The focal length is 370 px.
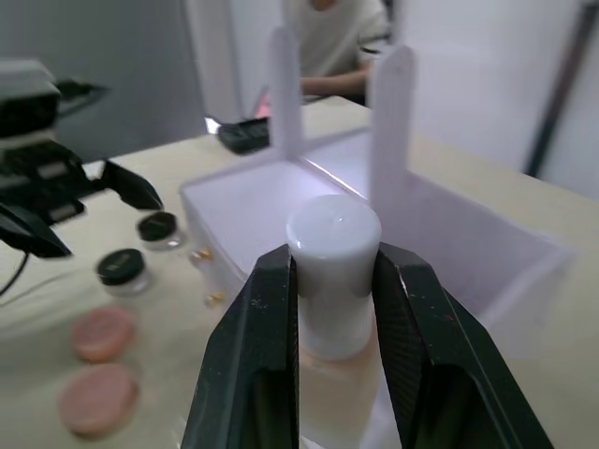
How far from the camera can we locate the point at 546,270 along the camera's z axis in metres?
0.228

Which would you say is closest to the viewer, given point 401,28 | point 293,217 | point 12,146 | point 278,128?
point 293,217

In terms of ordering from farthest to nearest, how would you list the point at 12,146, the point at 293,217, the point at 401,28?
the point at 401,28 → the point at 12,146 → the point at 293,217

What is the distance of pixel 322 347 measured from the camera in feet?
0.331

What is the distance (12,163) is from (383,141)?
0.262 meters

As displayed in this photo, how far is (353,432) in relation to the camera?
112mm

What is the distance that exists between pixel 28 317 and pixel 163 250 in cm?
15.7

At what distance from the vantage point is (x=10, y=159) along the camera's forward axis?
0.838ft

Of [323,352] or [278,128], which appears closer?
[323,352]

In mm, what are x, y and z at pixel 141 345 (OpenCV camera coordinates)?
(-155, 121, 354)

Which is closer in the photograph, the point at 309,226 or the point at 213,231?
the point at 309,226

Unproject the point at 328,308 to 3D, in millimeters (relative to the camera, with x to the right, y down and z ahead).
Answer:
(7, 22, 92)

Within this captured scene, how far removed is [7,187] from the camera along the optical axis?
0.835 feet

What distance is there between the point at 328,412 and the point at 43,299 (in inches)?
16.57

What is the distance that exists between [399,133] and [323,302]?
0.199m

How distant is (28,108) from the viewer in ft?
0.810

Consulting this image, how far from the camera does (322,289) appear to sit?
3.47 inches

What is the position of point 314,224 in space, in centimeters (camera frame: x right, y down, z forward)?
(0.3, 0.1, 8.8)

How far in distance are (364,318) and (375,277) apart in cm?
1.4

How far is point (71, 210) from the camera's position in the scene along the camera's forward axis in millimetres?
290

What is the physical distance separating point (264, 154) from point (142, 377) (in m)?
0.246

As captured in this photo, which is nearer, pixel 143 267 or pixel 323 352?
pixel 323 352

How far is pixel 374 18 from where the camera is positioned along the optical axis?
0.954 meters
